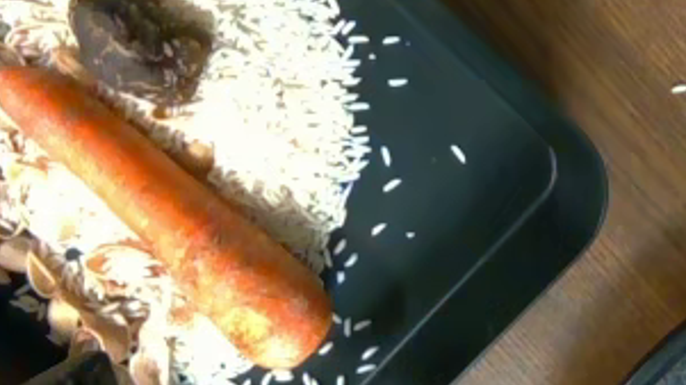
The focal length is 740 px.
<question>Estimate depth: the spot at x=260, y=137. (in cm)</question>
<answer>Roughly 25.1 cm.</answer>
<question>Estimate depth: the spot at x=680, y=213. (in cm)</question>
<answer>Roughly 24.0 cm.</answer>
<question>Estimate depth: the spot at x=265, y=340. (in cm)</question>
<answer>Roughly 23.8 cm.</answer>
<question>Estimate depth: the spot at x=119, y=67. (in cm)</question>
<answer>Roughly 23.2 cm.</answer>
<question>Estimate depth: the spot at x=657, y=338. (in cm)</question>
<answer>Roughly 25.1 cm.</answer>
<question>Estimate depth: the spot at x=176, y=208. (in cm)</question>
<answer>Roughly 24.1 cm.</answer>
